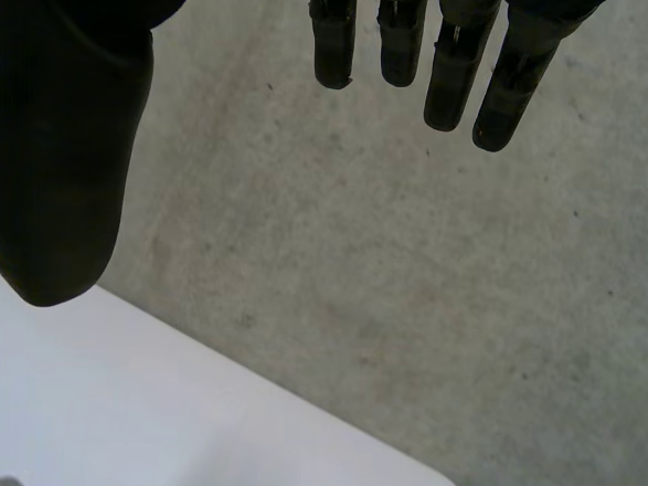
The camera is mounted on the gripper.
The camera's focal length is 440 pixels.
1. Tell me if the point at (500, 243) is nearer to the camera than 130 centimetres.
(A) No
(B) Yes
B
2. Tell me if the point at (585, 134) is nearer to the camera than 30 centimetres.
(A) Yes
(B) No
B
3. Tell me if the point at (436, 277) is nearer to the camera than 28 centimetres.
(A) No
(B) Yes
A
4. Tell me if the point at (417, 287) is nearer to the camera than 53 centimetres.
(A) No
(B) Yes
A
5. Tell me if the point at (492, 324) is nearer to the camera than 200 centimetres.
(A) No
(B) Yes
B
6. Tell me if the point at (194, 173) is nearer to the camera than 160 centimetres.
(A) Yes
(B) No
A
